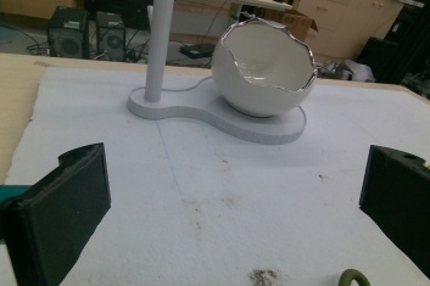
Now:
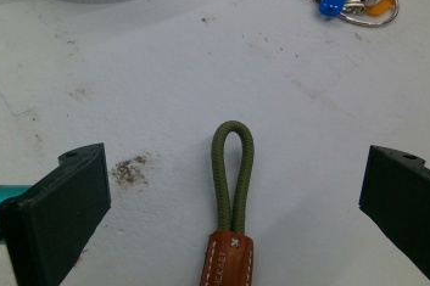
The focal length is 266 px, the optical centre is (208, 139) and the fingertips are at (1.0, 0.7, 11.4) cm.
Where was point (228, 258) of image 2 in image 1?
out of view
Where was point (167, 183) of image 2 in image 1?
out of view
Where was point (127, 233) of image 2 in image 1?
out of view
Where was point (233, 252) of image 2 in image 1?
out of view
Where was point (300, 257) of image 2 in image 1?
out of view
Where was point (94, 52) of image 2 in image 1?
[240, 174]
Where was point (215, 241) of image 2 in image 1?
out of view
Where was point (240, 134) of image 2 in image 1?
[361, 284]
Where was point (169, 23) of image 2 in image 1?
[295, 171]
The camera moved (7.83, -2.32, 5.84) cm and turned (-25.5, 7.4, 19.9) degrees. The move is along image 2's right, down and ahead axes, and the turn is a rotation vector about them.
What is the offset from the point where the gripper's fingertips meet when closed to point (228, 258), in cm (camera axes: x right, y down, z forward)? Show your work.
In image 1: out of view, so can't triangulate
Depth by eye ~ 12.6 cm
Right of the camera = (x - centre x) * depth / focal length = (228 - 208) * 12.6 / 266 = 0.9 cm
Down from the camera = (y - centre y) * depth / focal length = (258 - 139) * 12.6 / 266 = 5.6 cm
Offset = (right, down, depth) - fingertips = (0.9, 5.6, 12.6) - (1.0, 0.7, 11.4) = (-0.1, 4.9, 1.2) cm
Between the fingers? no
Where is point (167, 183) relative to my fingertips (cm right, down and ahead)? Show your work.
In image 1: out of view, so can't triangulate
Depth by eye ~ 15.9 cm
Right of the camera = (x - centre x) * depth / focal length = (167 - 208) * 15.9 / 266 = -2.5 cm
Down from the camera = (y - centre y) * depth / focal length = (183 - 139) * 15.9 / 266 = 2.6 cm
Offset = (right, down, depth) - fingertips = (-2.5, 2.6, 15.9) - (1.0, 0.7, 11.4) = (-3.5, 1.9, 4.5) cm
Between the fingers? no
